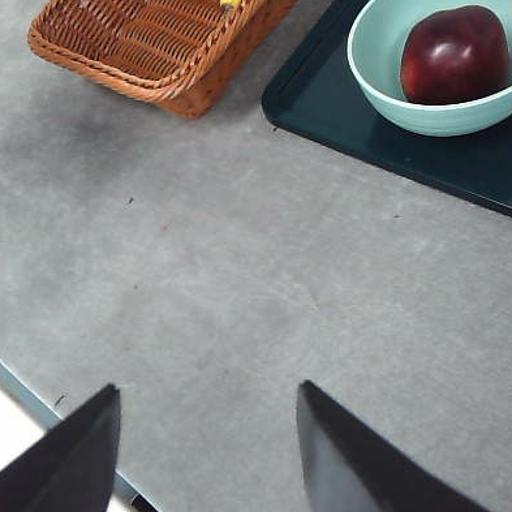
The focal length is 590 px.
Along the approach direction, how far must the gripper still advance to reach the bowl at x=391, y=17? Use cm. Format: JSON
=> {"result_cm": 31.7}
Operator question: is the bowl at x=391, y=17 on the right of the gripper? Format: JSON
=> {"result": true}
